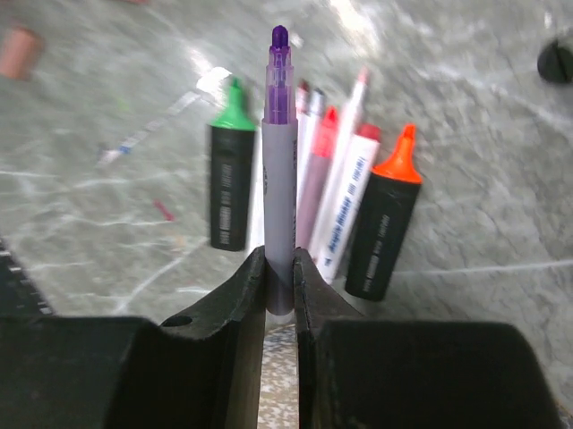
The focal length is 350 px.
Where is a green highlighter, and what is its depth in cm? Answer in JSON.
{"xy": [231, 130], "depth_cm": 18.8}
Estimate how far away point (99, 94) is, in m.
0.21
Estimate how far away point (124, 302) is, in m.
0.25
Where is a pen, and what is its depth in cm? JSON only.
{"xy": [320, 156], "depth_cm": 18.6}
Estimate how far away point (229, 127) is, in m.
0.19
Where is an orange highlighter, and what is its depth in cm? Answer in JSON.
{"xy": [395, 183], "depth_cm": 18.0}
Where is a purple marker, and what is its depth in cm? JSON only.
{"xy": [279, 129], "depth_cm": 11.2}
